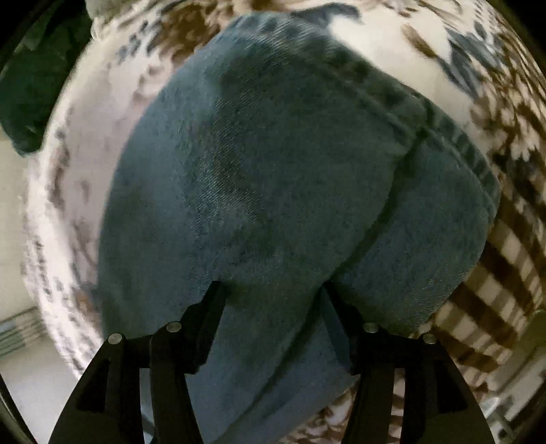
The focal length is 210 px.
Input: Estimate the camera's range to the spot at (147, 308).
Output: 138 mm
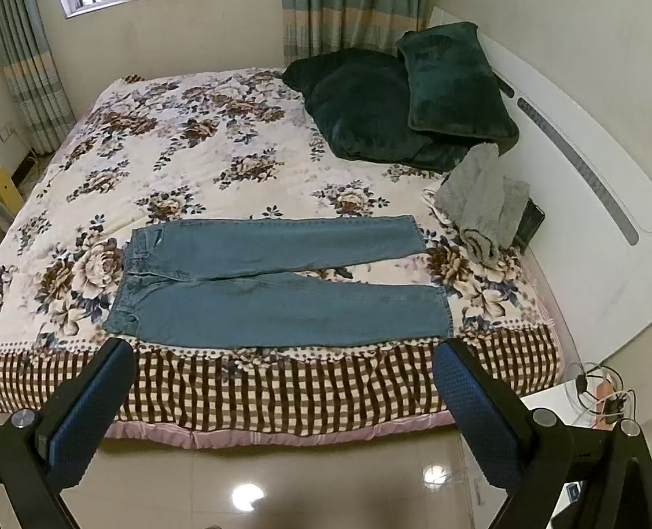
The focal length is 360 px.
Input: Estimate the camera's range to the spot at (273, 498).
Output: 1080 mm
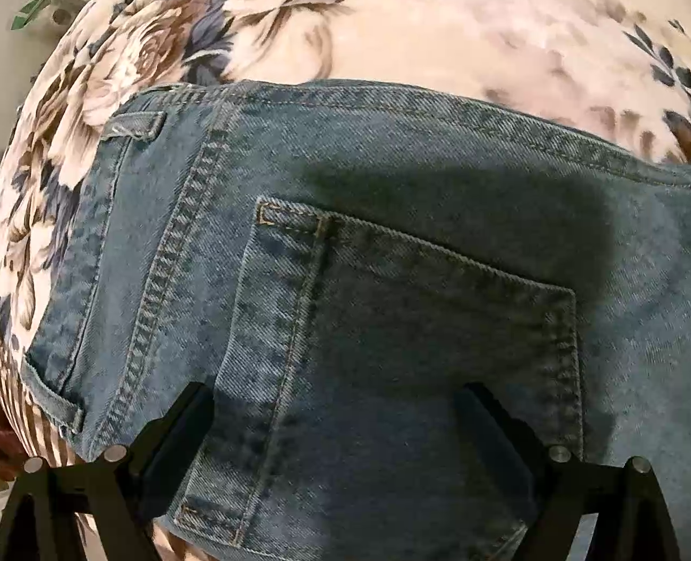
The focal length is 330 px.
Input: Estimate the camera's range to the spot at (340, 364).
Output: 102 mm
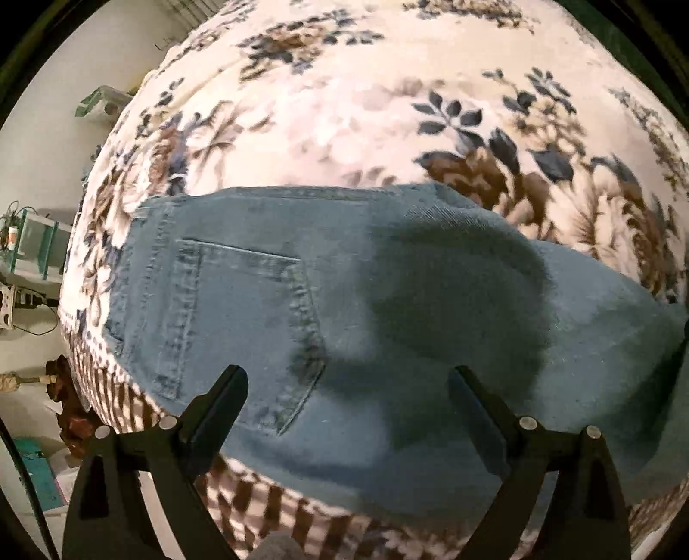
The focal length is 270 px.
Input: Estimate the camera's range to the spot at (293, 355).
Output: 192 mm
